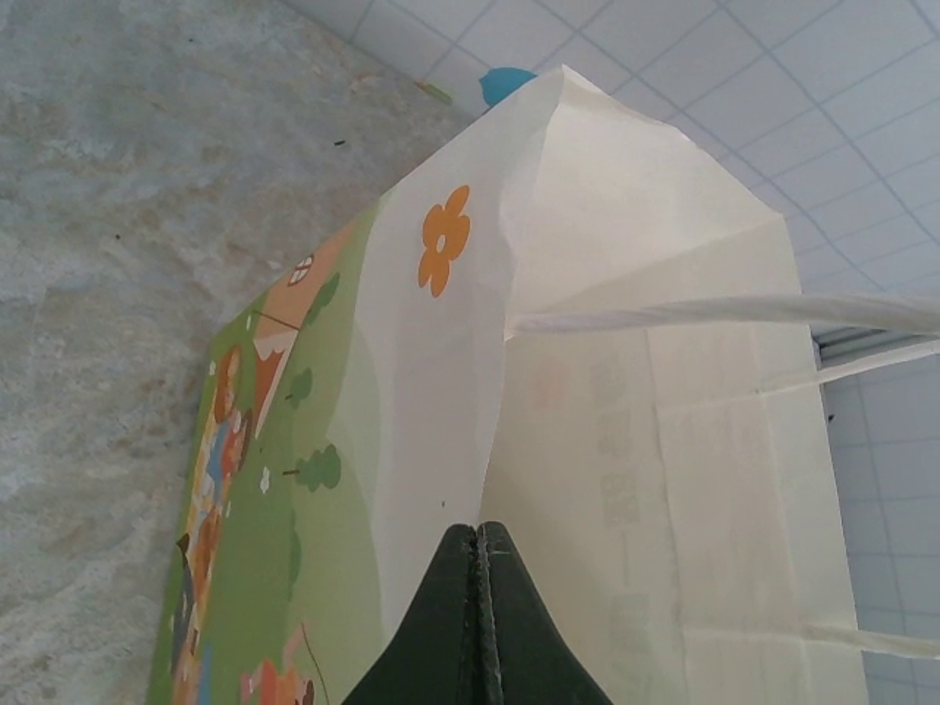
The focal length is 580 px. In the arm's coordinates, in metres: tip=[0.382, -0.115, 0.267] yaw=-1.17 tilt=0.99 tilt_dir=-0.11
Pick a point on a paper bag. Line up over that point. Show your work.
Paper bag: pixel (648, 439)
Where the gripper would land: (399, 554)
Gap right in the image ~ 0.117 m
Gap up in the image ~ 0.041 m
Image right, in the arm's axes = (cos(yaw), sin(yaw)) = (cos(-1.17), sin(-1.17)) = (0.390, -0.921)
Image up, in the arm's axes = (-sin(yaw), cos(yaw)) = (0.921, 0.390)
Move = gap right * image right + gap up * image up = 0.117 * (0.390, -0.921) + 0.041 * (0.921, 0.390) = (0.083, -0.092) m
Goal = tip + move = (0.382, -0.115) + (0.083, -0.092) = (0.465, -0.207) m
Distance to move = sqrt(0.083**2 + (-0.092)**2) = 0.124 m
Lined up to begin with (within 0.02 m)? 0.124 >= 0.02, so no
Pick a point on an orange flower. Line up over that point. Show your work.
Orange flower: pixel (442, 240)
Where the gripper would land: (399, 554)
Gap right in the image ~ -0.003 m
Gap up in the image ~ 0.063 m
Image right, in the arm's axes = (cos(yaw), sin(yaw)) = (cos(-1.17), sin(-1.17)) = (0.390, -0.921)
Image up, in the arm's axes = (-sin(yaw), cos(yaw)) = (0.921, 0.390)
Move = gap right * image right + gap up * image up = -0.003 * (0.390, -0.921) + 0.063 * (0.921, 0.390) = (0.057, 0.027) m
Goal = tip + move = (0.382, -0.115) + (0.057, 0.027) = (0.439, -0.088) m
Distance to move = sqrt(0.057**2 + 0.027**2) = 0.063 m
Lined up to begin with (within 0.02 m)? 0.063 >= 0.02, so no
